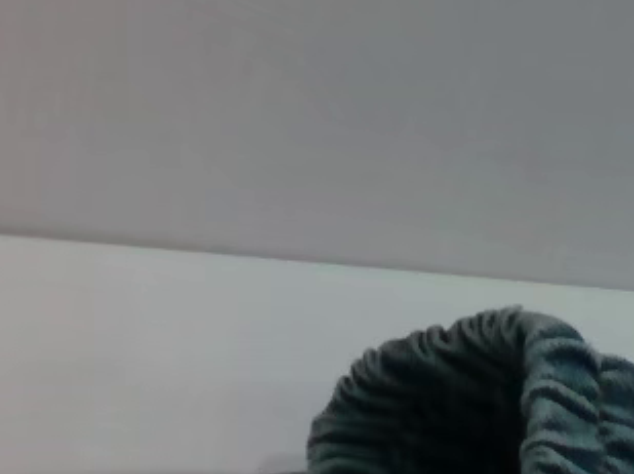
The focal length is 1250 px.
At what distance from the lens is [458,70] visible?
0.335m

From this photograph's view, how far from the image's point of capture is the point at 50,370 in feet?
0.988

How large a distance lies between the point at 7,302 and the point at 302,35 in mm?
98

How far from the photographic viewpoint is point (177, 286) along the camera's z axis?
340 millimetres

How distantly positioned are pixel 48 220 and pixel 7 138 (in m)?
0.029

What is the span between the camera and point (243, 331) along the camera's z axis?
33.3cm

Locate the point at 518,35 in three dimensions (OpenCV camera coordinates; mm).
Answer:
(54, -54, 331)

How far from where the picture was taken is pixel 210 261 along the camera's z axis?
35.2 centimetres

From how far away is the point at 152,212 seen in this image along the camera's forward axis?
34.7cm

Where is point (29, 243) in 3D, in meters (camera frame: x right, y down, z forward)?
(-0.075, 0.002, 0.336)

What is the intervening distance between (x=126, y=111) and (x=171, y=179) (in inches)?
1.02

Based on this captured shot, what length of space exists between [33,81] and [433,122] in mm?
106

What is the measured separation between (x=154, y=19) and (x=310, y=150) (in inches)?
2.37

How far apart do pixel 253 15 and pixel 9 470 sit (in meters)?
0.121

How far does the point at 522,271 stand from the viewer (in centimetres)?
39.4

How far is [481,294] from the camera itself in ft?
1.249

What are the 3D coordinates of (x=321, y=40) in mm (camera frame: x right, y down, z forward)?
(1, -50, 319)

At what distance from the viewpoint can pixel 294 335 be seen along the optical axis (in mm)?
337
